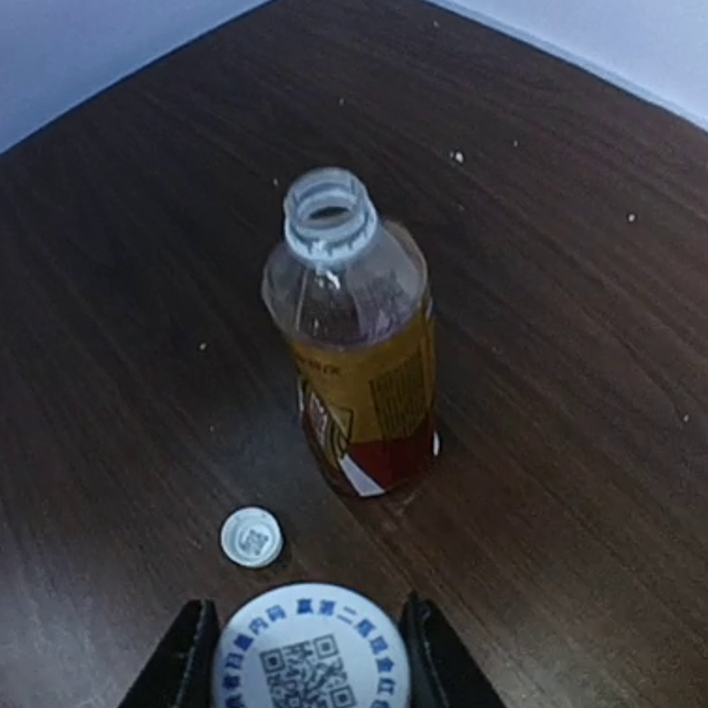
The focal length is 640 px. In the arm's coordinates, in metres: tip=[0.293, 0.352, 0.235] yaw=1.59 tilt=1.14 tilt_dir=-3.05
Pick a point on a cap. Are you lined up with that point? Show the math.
Cap: pixel (312, 671)
Spot straight below the gripper: (309, 634)
Error right in the picture ≈ 0.003 m
Error up in the picture ≈ -0.008 m
Picture right, in the arm's axes = (cos(yaw), sin(yaw)) = (cos(1.59), sin(1.59)) = (-0.019, 1.000)
Picture up, in the arm's axes = (-sin(yaw), cos(yaw)) = (-1.000, -0.019)
Move = error right × picture right + error up × picture up = 0.003 × (-0.019, 1.000) + (-0.008) × (-1.000, -0.019) = (0.008, 0.003) m
New position = tip + move = (0.293, 0.352) + (0.008, 0.003) = (0.301, 0.355) m
Length of the move = √(0.008² + 0.003²) = 0.009 m
Lined up (within 0.02 m)? 0.009 < 0.02, so yes
